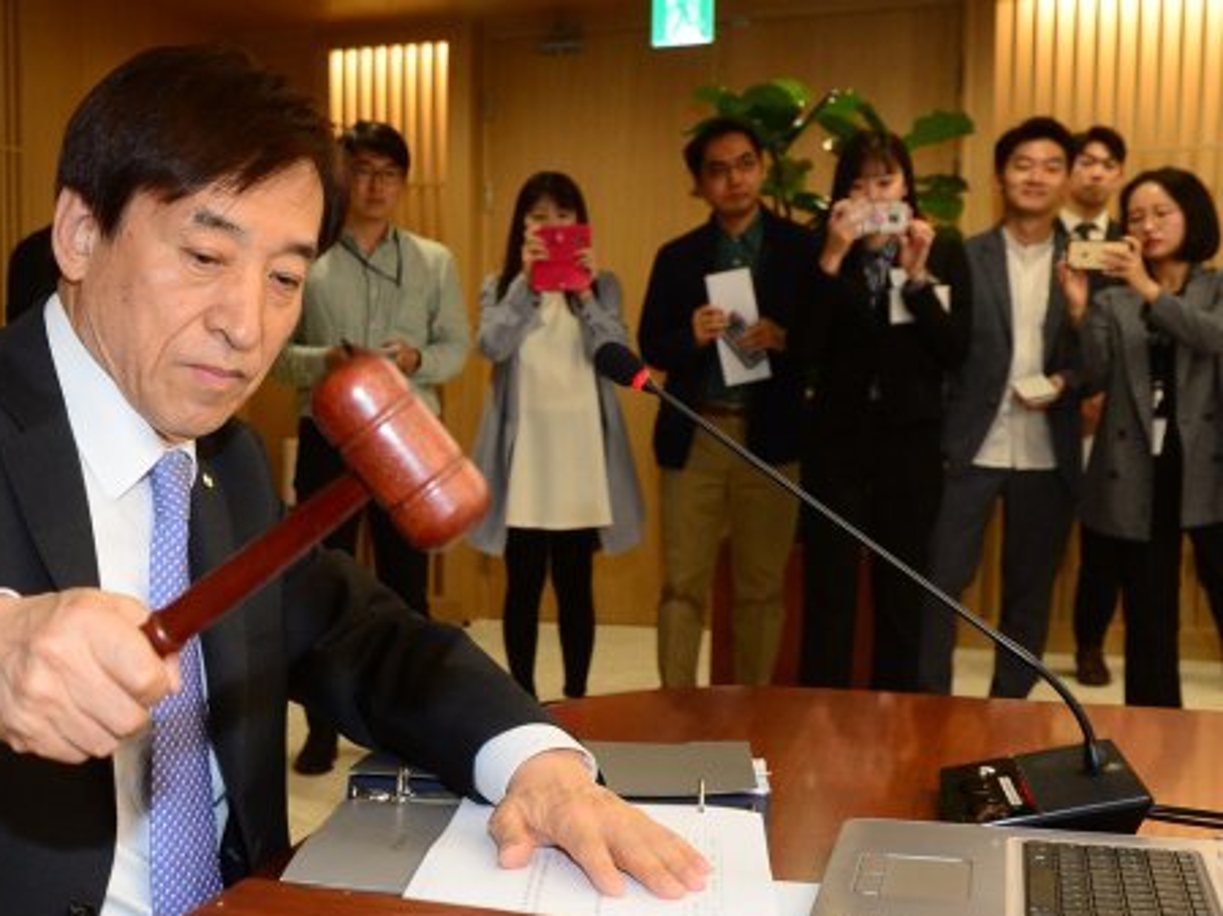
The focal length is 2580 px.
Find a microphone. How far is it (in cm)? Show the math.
Pixel: (982, 784)
Edges: (618, 343), (1123, 833)
Span in pixels = √((1123 - 618)² + (833 - 343)²) = 704 px
True span ≈ 47.4 cm
Depth = focal length × true span / span in pixels = 2580 × 47.4 / 704 = 173.7 cm
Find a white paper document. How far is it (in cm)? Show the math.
Pixel: (637, 906)
Edges: (417, 871), (773, 884)
Span in pixels = √((773 - 417)² + (884 - 871)²) = 356 px
True span ≈ 20.7 cm
Depth = focal length × true span / span in pixels = 2580 × 20.7 / 356 = 150.0 cm
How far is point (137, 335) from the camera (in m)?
1.670
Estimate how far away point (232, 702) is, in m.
1.736
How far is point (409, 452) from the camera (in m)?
1.247
